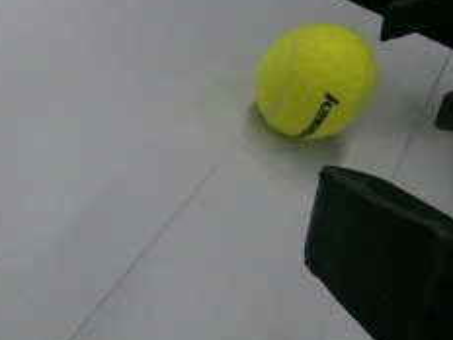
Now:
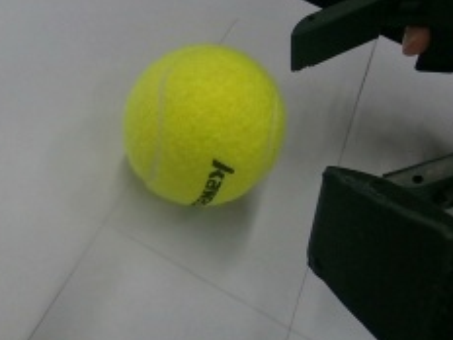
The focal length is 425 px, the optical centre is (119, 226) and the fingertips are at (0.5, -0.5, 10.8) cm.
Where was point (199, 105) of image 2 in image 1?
[320, 55]
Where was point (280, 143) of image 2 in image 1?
[373, 90]
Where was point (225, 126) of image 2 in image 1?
[337, 69]
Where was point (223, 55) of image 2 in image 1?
[338, 27]
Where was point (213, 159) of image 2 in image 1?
[326, 92]
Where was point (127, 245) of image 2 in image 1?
[251, 159]
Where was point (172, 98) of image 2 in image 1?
[301, 51]
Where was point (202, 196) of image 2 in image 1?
[312, 123]
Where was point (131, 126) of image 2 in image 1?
[267, 72]
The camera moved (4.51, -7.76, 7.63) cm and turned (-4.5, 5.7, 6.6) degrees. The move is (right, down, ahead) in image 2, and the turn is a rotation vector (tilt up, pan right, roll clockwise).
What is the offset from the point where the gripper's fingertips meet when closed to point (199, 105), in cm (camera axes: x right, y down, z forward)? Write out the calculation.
In image 1: (320, 55)
Lens distortion: small
Without the rotation = (320, 55) rotated by (4.5, -5.7, -6.6) degrees = (254, 3)
Shift in y = 3 - 105 = -102 px
Pixels from centre = 3 - 226 = -223 px
Depth = (focal length * move down - pixels from centre * move ahead) / shift = (425 * (-7.76) - (-223) * 7.63) / (-102) = (-3298 - (-1701.49)) / (-102) = -1596.51 / (-102) = 15.7 cm
Right of the camera = (x - centre x) * depth / focal length = (199 - 119) * 15.7 / 425 = 3.0 cm
Down from the camera = (y - centre y) * depth / focal length = (105 - 226) * 15.7 / 425 = -4.5 cm
From the fingertips = (right, down, depth) - fingertips = (3.0, -4.5, 15.7) - (0.5, -0.5, 10.8) = (2.5, -4.0, 4.9) cm
Would the fingertips close on that exact spot? no
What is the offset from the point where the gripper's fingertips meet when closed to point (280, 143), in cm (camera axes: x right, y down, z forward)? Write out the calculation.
In image 1: (373, 90)
Lens distortion: small
Without the rotation = (373, 90) rotated by (4.5, -5.7, -6.6) degrees = (307, 35)
Shift in y = 35 - 143 = -108 px
Pixels from centre = 35 - 226 = -191 px
Depth = (focal length * move down - pixels from centre * move ahead) / shift = (425 * (-7.76) - (-191) * 7.63) / (-108) = (-3298 - (-1457.33)) / (-108) = -1840.67 / (-108) = 17.0 cm
Right of the camera = (x - centre x) * depth / focal length = (280 - 119) * 17.0 / 425 = 6.4 cm
Down from the camera = (y - centre y) * depth / focal length = (143 - 226) * 17.0 / 425 = -3.3 cm
From the fingertips = (right, down, depth) - fingertips = (6.4, -3.3, 17.0) - (0.5, -0.5, 10.8) = (5.9, -2.8, 6.2) cm
Would the fingertips close on that exact spot? no
